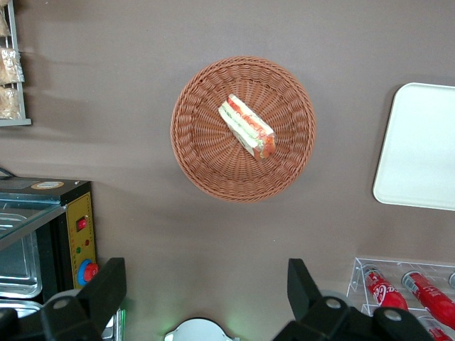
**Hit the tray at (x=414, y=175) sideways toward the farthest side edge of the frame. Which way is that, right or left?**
left

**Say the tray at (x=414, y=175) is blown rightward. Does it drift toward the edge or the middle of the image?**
the edge

